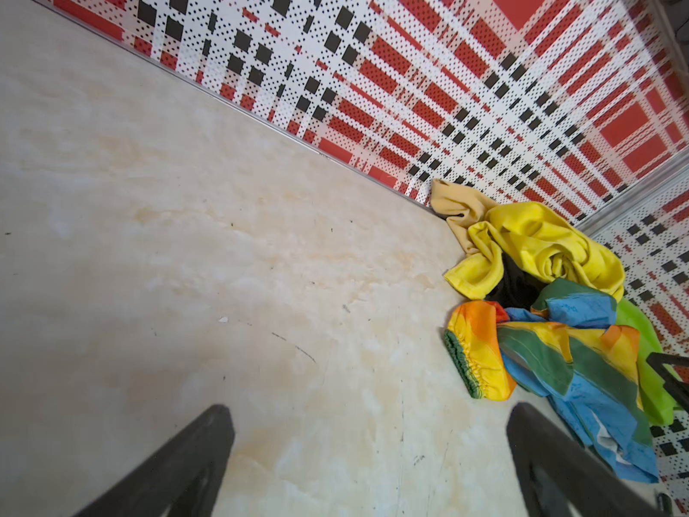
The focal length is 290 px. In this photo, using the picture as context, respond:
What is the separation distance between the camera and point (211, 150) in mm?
361

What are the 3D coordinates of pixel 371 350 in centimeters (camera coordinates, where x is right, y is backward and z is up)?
(3.0, -31.2, -9.3)

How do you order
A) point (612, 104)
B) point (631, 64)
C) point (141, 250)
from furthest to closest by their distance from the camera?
point (612, 104) > point (631, 64) > point (141, 250)

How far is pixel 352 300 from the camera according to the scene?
1.120 ft

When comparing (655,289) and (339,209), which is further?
(655,289)

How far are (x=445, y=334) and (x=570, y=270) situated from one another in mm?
317

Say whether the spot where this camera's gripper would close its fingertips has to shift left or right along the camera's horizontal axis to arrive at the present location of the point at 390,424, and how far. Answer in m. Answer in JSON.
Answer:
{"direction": "right", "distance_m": 0.038}

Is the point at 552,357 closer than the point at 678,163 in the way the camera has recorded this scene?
Yes

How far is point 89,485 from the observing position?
163 mm

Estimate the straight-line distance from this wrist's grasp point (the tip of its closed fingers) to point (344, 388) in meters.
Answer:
0.187

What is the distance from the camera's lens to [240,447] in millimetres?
205

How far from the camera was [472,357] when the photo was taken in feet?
1.226

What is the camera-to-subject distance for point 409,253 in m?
0.467

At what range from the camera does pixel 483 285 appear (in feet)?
1.552

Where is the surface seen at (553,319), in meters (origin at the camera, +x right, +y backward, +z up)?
(0.342, -0.446, -0.093)

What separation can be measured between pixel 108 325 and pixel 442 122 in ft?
1.815

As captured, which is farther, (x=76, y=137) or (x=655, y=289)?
(x=655, y=289)

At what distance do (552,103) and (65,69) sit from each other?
0.704 meters

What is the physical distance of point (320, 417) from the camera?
9.61 inches

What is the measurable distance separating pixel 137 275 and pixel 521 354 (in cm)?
45.3

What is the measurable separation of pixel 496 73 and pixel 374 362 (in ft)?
1.603

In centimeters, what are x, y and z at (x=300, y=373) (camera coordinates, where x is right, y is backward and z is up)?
(-3.7, -25.7, -9.3)

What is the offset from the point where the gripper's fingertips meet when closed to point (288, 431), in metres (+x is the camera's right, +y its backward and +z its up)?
(-0.049, -0.132, -0.072)

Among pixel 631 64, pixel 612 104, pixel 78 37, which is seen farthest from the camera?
pixel 612 104

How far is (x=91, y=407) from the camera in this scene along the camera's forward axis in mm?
181

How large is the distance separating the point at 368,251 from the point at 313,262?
0.330 ft

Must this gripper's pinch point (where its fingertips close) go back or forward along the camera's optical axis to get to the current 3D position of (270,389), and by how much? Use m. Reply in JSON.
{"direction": "forward", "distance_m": 0.143}
